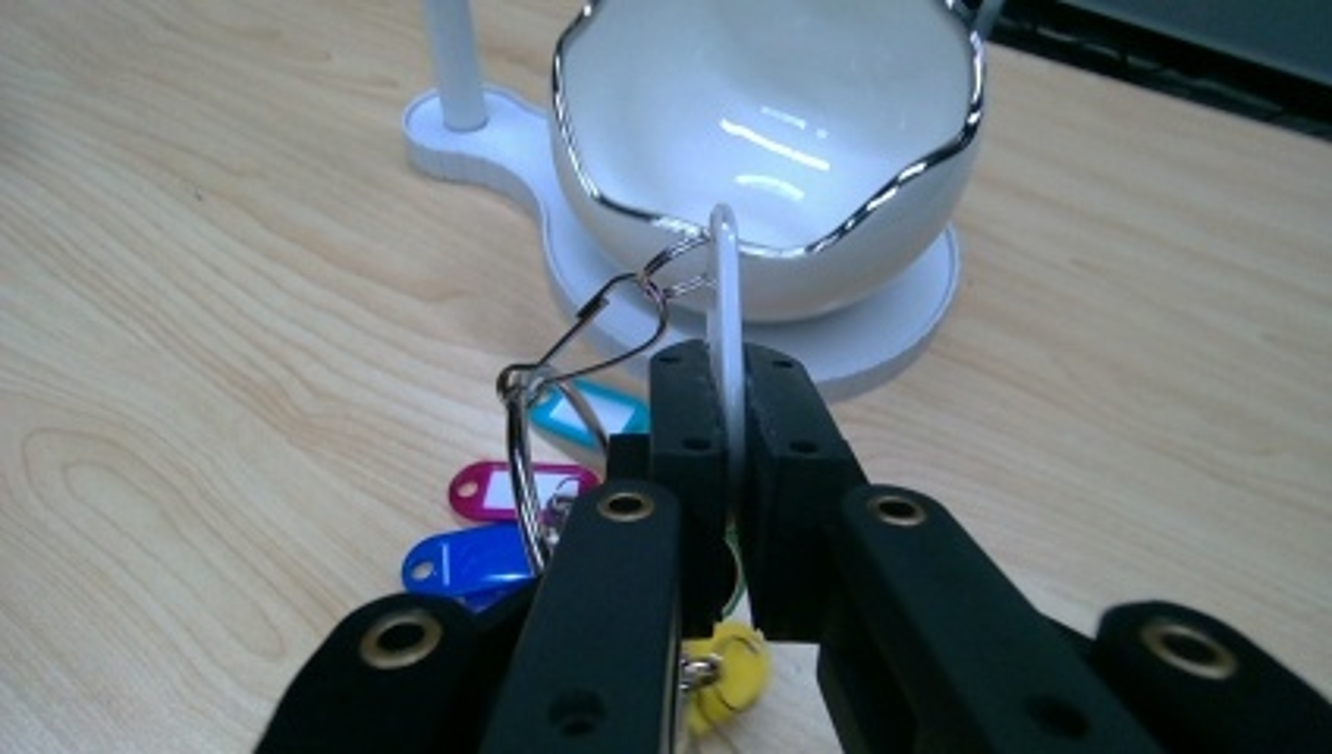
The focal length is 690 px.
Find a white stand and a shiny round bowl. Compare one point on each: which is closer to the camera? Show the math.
White stand: pixel (479, 139), depth ≈ 30.8 cm
Shiny round bowl: pixel (783, 108), depth ≈ 26.6 cm
Depths: 26.6 < 30.8
Answer: shiny round bowl
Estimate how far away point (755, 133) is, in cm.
26.8
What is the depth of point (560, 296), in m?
0.26
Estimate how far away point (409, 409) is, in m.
0.23
